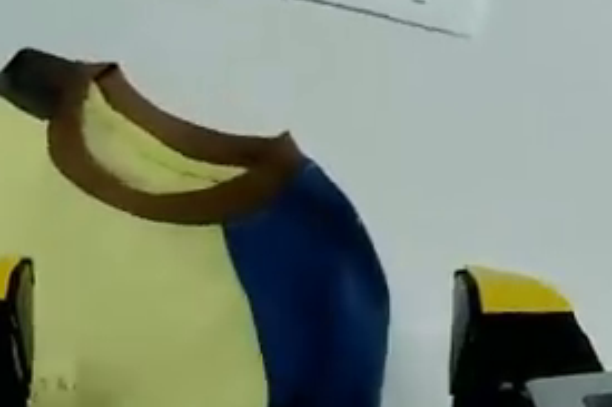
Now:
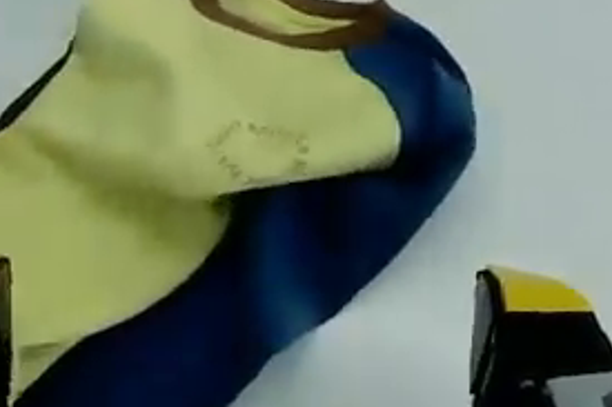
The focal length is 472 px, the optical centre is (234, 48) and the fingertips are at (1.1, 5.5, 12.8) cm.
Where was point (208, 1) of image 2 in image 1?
[67, 136]
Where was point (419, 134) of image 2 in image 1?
[298, 392]
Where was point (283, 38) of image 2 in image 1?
[145, 205]
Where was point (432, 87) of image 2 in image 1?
[330, 306]
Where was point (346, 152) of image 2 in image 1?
out of view
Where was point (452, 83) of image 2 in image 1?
[362, 299]
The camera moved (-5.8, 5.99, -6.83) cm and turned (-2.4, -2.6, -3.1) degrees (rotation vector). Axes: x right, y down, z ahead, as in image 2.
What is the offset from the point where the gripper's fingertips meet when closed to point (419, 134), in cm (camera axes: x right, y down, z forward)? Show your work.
Match in image 1: (298, 392)
Lens distortion: too large to triangulate
Depth by eye ≈ 18.0 cm
Right of the camera ≈ 7.5 cm
Down from the camera ≈ 3.5 cm
From the fingertips = (right, down, depth) - fingertips = (7.5, 3.5, 18.0) - (1.1, 5.5, 12.8) = (6.4, -2.0, 5.2) cm
Between the fingers? no
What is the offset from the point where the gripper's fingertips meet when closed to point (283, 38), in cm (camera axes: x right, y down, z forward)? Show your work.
Match in image 1: (145, 205)
Lens distortion: small
Corrected for the turn = (145, 205) rotated by (2.4, 2.6, 3.1) degrees = (160, 178)
Parallax in y = 178 - 38 = 140 px
Pixels from centre = 178 - 48 = 130 px
Depth = (focal length · move down - pixels from centre · move ahead) / parallax = (472 · 5.99 - 130 · (-6.83)) / 140 = (2827.28 - (-887.9)) / 140 = 3715.18 / 140 = 26.5 cm
Right of the camera = (x - centre x) · depth / focal length = (283 - 234) · 26.5 / 472 = 2.8 cm
Down from the camera = (y - centre y) · depth / focal length = (38 - 48) · 26.5 / 472 = -0.6 cm
From the fingertips = (right, down, depth) - fingertips = (2.8, -0.6, 26.5) - (1.1, 5.5, 12.8) = (1.7, -6.1, 13.7) cm
Between the fingers? no
